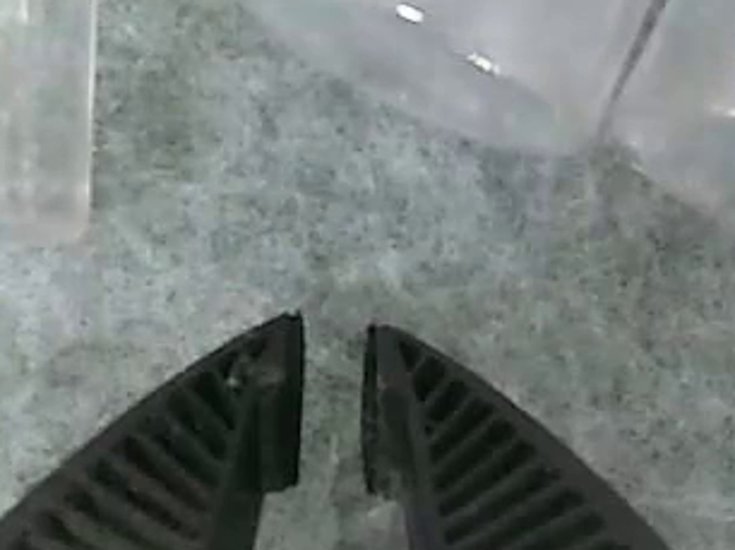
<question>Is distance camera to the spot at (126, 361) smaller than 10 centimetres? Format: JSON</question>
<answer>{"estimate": false}</answer>
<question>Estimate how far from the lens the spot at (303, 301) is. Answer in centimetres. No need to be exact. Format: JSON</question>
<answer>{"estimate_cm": 14}</answer>
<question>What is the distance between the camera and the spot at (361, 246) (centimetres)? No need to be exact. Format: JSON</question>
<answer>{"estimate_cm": 14}</answer>
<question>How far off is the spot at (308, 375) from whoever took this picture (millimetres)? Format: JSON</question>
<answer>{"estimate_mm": 138}</answer>
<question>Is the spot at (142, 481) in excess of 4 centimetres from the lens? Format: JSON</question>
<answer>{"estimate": true}</answer>
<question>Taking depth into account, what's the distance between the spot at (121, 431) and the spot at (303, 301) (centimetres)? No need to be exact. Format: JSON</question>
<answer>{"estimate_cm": 4}</answer>
